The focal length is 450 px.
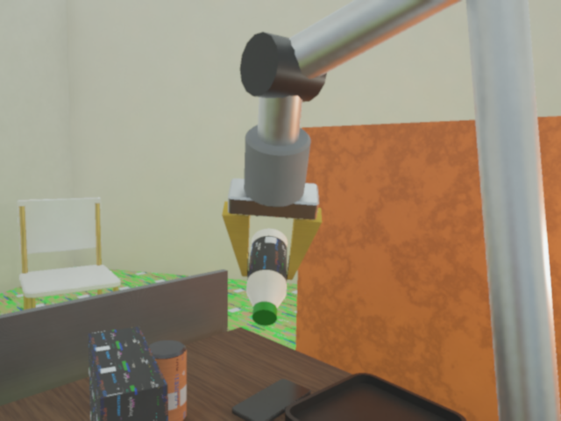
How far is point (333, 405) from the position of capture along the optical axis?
0.796 m

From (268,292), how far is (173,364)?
26.0 cm

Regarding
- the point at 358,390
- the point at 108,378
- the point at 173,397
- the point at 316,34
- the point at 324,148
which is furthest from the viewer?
the point at 324,148

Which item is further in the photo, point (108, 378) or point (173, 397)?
point (173, 397)

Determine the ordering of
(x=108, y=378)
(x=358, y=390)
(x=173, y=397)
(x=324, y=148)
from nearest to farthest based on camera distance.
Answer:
1. (x=108, y=378)
2. (x=173, y=397)
3. (x=358, y=390)
4. (x=324, y=148)

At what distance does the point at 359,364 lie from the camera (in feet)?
3.890

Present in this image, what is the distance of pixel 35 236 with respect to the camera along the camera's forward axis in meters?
2.387

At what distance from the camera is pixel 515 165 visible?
340 mm

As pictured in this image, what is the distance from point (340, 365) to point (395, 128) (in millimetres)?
638

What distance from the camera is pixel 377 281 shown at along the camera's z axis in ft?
3.712

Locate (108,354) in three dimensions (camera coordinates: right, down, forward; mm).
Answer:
(-201, 168, 522)

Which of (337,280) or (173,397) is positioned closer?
(173,397)

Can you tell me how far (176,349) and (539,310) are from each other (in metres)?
0.545

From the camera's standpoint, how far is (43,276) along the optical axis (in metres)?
2.315

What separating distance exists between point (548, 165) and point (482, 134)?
60.8 cm

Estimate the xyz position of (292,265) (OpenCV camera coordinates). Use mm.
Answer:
(15, 69, 573)

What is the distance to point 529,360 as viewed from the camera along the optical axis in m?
0.341

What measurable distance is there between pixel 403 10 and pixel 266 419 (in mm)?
633

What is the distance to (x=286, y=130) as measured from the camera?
441 millimetres

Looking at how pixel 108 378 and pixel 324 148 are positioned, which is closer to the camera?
pixel 108 378

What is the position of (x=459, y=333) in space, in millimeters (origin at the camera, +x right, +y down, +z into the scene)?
(387, 266, 997)

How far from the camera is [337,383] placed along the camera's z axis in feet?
2.751

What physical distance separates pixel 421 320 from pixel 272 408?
45.0 cm
